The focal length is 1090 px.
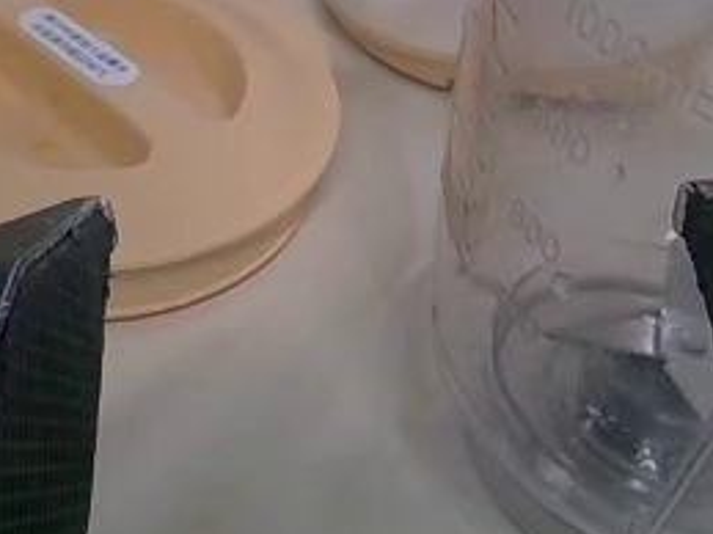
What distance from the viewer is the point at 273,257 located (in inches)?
10.29

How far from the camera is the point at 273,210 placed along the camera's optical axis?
251 millimetres

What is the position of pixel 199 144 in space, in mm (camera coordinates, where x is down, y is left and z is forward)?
(-30, 38, 257)

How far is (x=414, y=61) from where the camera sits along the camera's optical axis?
0.319m

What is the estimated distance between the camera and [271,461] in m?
0.221

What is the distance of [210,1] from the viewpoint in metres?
0.302

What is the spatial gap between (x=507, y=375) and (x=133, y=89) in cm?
12.1

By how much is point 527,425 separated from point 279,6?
0.516ft

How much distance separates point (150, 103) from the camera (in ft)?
0.852

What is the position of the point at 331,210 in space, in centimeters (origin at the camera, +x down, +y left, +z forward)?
(-1.5, 0.7, 27.8)

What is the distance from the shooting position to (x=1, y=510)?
0.067 metres

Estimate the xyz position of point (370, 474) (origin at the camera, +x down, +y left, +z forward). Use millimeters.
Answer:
(41, -2, 223)

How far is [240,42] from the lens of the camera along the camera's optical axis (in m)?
0.292

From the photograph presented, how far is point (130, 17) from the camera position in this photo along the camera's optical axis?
29.6 centimetres
